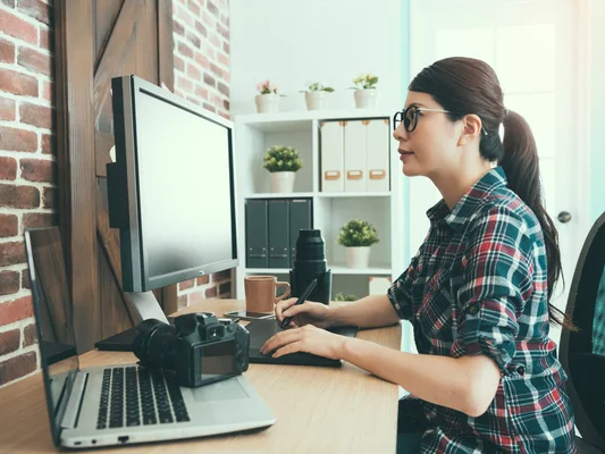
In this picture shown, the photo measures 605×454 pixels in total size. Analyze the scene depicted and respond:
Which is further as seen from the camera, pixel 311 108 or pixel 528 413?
pixel 311 108

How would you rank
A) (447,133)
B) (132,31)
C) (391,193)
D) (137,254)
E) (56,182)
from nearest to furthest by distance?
(137,254) → (447,133) → (56,182) → (132,31) → (391,193)

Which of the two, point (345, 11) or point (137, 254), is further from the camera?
point (345, 11)

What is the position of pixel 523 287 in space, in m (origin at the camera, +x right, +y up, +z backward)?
(0.37, -0.10, -0.97)

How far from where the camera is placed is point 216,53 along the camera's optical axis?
2.89 meters

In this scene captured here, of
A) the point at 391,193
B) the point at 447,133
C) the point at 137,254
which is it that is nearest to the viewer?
the point at 137,254

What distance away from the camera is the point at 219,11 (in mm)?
2940

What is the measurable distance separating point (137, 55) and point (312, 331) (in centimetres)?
134

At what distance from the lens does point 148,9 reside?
2069 mm

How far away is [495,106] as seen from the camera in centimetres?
118

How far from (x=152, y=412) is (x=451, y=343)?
570 millimetres

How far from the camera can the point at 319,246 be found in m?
1.48

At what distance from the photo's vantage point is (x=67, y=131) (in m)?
1.51

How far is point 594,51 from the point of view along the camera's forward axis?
9.97 ft

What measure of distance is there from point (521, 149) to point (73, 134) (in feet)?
3.72

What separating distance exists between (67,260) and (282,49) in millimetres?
1947

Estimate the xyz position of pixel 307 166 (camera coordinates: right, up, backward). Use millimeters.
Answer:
(24, 327, -3081)

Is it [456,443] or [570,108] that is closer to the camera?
[456,443]

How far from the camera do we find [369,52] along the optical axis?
302 centimetres

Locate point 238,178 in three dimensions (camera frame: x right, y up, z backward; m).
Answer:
(-0.32, 0.24, -2.86)

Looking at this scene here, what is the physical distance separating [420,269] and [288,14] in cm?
217

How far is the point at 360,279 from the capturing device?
3009mm

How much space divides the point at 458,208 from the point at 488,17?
242 centimetres
